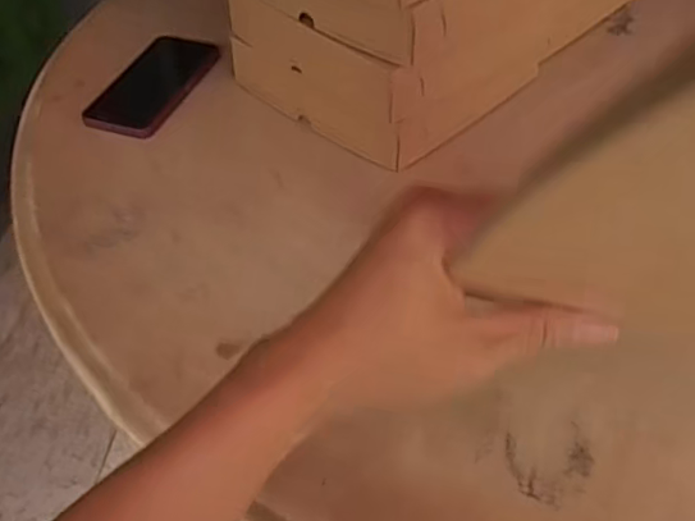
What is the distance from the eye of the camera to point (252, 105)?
2.431 feet

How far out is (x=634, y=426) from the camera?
48.3 cm

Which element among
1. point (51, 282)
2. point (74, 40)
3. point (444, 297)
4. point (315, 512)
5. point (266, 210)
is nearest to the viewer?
point (444, 297)

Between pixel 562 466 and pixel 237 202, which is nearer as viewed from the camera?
pixel 562 466

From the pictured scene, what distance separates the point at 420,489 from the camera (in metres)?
0.45

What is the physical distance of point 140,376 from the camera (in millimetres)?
519

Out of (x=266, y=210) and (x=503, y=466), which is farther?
(x=266, y=210)

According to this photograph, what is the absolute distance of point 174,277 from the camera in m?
0.59

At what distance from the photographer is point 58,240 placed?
0.60 m

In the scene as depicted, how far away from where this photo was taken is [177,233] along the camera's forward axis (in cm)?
62.1

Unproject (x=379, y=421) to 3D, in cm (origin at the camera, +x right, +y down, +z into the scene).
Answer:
(2.1, 10.7, 47.8)

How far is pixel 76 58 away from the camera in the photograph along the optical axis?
0.81 m

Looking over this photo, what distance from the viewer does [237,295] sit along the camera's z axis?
23.07 inches

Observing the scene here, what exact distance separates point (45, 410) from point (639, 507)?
3.960 feet

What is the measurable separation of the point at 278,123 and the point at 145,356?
29.5cm

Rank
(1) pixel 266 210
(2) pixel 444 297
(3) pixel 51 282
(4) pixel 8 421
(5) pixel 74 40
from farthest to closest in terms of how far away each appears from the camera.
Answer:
1. (4) pixel 8 421
2. (5) pixel 74 40
3. (1) pixel 266 210
4. (3) pixel 51 282
5. (2) pixel 444 297

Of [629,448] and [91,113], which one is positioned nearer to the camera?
[629,448]

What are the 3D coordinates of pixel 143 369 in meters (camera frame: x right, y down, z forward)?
(-0.149, 0.079, 0.523)

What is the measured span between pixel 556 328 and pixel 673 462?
0.24 meters

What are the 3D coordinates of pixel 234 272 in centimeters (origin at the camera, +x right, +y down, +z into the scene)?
(-9.5, 1.0, 60.2)

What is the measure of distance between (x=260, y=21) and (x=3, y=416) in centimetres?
100.9

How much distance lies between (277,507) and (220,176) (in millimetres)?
338

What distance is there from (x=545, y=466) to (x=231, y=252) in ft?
1.01
